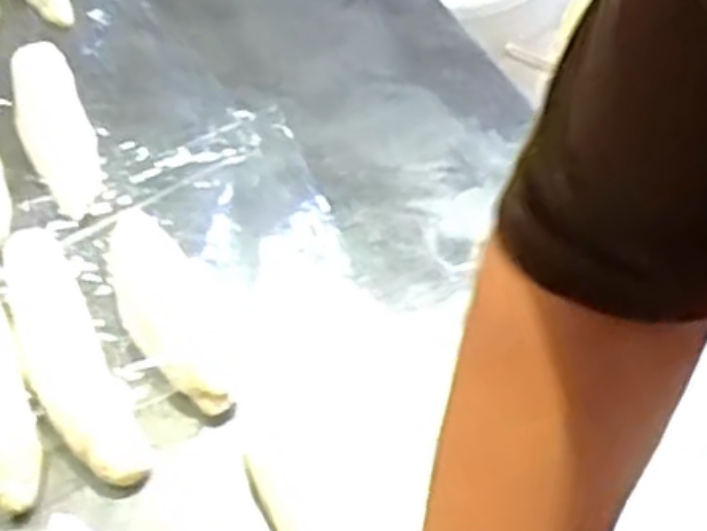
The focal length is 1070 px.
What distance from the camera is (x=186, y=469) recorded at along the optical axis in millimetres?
529

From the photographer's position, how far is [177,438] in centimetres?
53.3

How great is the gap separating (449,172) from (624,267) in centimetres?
32.1

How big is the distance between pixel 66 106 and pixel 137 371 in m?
0.221

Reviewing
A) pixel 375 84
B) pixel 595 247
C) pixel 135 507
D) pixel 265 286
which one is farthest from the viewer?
pixel 375 84

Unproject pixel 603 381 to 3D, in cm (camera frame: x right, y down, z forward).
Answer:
(8.1, 3.7, 34.8)

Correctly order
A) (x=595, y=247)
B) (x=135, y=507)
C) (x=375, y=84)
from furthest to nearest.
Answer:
(x=375, y=84) > (x=135, y=507) > (x=595, y=247)

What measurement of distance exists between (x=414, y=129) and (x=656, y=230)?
1.156ft

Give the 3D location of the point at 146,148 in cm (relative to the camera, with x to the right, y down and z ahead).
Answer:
(-12.3, -7.0, 63.3)

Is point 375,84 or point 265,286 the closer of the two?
point 265,286

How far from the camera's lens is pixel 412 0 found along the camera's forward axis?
29.05 inches

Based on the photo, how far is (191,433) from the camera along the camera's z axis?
1.760 feet

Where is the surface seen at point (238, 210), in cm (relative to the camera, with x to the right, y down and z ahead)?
(-6.6, -3.1, 60.9)

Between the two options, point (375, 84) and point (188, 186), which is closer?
point (188, 186)

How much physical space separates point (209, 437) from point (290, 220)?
5.46 inches

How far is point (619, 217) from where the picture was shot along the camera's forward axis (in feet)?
1.048

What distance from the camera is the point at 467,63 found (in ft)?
2.244

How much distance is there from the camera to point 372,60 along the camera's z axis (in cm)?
69.6

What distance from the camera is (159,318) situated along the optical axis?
556mm

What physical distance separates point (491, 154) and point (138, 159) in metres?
0.211

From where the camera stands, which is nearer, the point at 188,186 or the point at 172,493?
the point at 172,493

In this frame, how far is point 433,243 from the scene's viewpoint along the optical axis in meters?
0.612

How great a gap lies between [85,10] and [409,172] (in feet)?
0.870
